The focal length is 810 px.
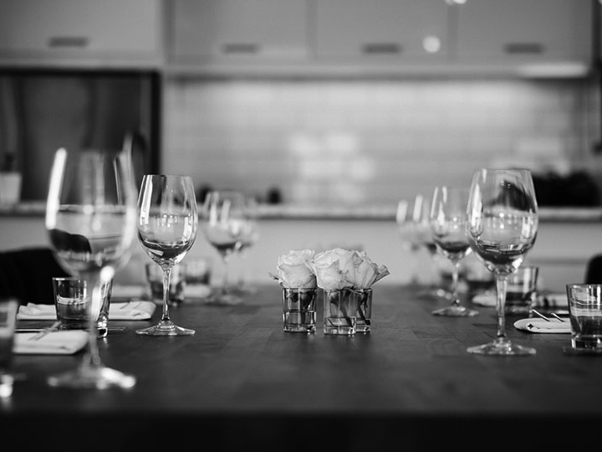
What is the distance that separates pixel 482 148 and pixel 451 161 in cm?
20

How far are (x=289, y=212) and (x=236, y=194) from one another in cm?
139

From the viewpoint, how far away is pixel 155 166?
4334 millimetres

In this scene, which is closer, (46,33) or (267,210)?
(267,210)

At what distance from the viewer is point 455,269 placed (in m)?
1.54

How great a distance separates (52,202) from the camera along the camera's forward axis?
71 cm

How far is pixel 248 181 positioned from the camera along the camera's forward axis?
4775mm

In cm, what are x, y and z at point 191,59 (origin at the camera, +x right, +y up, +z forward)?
(-59, 91, 441)

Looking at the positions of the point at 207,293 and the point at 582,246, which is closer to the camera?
the point at 207,293

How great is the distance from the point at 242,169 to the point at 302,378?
13.4ft

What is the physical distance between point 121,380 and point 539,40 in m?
4.05

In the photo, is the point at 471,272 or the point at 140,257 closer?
the point at 471,272

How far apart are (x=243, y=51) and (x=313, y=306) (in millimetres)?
3488

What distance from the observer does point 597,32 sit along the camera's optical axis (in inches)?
171

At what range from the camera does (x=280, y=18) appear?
14.3 ft

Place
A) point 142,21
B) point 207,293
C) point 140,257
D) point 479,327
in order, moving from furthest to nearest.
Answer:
point 142,21 → point 140,257 → point 207,293 → point 479,327

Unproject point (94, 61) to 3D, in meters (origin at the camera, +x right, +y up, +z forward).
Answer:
(-1.09, 0.87, 4.29)

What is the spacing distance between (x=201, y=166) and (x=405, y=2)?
4.94 feet

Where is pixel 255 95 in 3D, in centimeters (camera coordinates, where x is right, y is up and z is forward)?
(-27, 77, 477)

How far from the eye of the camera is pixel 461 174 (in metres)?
4.72

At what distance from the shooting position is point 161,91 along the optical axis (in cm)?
437

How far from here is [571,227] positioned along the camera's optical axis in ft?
10.4

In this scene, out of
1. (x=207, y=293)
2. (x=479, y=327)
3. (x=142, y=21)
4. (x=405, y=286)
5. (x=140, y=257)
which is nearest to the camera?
(x=479, y=327)
